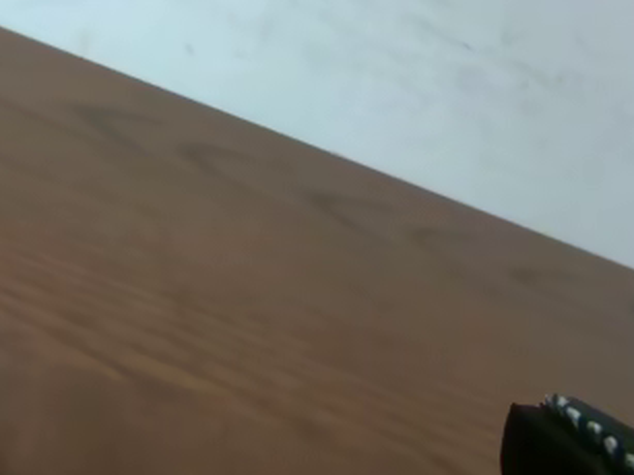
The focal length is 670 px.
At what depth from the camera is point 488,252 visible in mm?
636

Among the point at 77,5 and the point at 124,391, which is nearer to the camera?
the point at 124,391

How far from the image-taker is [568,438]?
3.75 inches

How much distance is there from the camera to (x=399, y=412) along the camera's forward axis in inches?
15.59

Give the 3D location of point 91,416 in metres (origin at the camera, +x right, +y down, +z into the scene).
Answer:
(-0.100, 0.079, 0.289)

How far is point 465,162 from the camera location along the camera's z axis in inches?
26.58

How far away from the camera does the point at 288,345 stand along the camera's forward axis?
394 mm

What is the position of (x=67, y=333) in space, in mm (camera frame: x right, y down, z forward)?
(-122, 47, 316)

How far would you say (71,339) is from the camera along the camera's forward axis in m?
0.32

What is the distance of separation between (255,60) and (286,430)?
1.172 ft

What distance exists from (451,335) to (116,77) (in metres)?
0.35

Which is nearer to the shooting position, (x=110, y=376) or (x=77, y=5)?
(x=110, y=376)

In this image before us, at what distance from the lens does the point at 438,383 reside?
17.22 inches

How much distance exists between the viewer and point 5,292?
31.5cm

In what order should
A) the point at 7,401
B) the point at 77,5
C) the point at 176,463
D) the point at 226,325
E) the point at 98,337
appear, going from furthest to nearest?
1. the point at 77,5
2. the point at 226,325
3. the point at 98,337
4. the point at 176,463
5. the point at 7,401

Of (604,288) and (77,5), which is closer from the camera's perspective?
(77,5)

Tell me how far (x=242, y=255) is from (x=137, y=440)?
0.17 meters

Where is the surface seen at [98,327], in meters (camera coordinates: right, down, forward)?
(-0.111, 0.046, 0.330)

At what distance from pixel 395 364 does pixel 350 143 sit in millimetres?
276

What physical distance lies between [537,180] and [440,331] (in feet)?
0.90

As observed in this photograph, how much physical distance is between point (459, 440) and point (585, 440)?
327 mm

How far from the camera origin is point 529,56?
621mm

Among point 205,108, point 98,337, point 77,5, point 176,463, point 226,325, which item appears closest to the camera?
point 176,463
